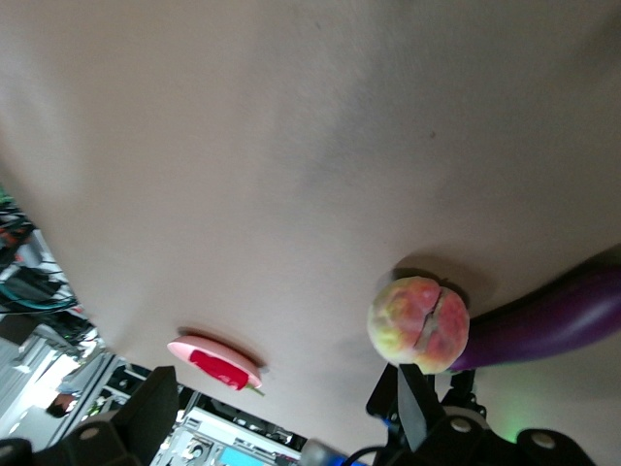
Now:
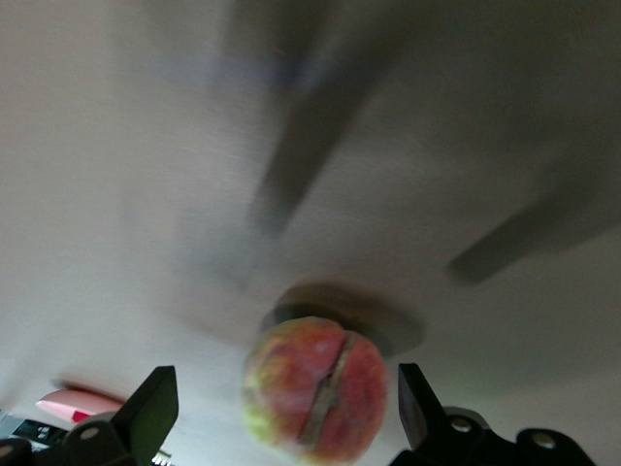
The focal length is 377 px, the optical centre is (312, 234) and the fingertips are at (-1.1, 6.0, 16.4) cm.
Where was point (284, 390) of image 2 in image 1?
[405, 318]
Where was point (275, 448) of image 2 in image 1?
[399, 351]
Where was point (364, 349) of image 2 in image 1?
[453, 297]
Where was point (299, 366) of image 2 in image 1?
[414, 304]
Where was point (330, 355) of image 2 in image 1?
[432, 300]
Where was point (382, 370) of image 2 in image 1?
[465, 312]
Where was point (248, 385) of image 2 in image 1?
[381, 315]
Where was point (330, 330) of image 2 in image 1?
[432, 285]
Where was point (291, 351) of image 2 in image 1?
[408, 295]
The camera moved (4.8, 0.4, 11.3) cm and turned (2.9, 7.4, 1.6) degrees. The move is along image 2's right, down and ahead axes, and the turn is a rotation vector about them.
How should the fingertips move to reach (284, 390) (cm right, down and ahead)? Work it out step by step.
Match in image 1: (405, 318)
Lens distortion: small
Without the rotation = (405, 318) rotated by (-2.9, -7.4, -1.6) degrees = (358, 334)
Shift in x = 358 − 284 = 74 px
Pixels from centre = 358 − 312 = 46 px
Depth = (focal length × move right − pixels from centre × move ahead) / shift = (377 × 4.8 − 46 × 11.3) / 74 = (1809.6 − 519.8) / 74 = 1289.8 / 74 = 17.4 cm
Right of the camera = (x − centre x) × depth / focal length = (284 − 312) × 17.4 / 377 = -1.3 cm
Down from the camera = (y − centre y) × depth / focal length = (390 − 234) × 17.4 / 377 = 7.2 cm
Offset = (right, down, depth) − fingertips = (-1.3, 7.2, 17.4) − (-1.1, 6.0, 16.4) = (-0.2, 1.2, 1.0) cm
Would the fingertips close on that exact spot? maybe
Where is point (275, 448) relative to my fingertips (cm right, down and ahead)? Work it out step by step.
Match in image 1: (399, 351)
Lens distortion: small
Without the rotation = (399, 351) rotated by (-2.9, -7.4, -1.6) degrees = (353, 368)
Shift in y = 368 − 448 = -80 px
Pixels from centre = 368 − 234 = 134 px
Depth = (focal length × move down − pixels from centre × move ahead) / shift = (377 × 0.4 − 134 × 11.3) / (-80) = (150.8 − 1514.2) / (-80) = -1363.4 / (-80) = 17.0 cm
Right of the camera = (x − centre x) × depth / focal length = (275 − 312) × 17.0 / 377 = -1.7 cm
Down from the camera = (y − centre y) × depth / focal length = (448 − 234) × 17.0 / 377 = 9.6 cm
Offset = (right, down, depth) − fingertips = (-1.7, 9.6, 17.0) − (-1.1, 6.0, 16.4) = (-0.6, 3.6, 0.6) cm
Would the fingertips close on that exact spot? no
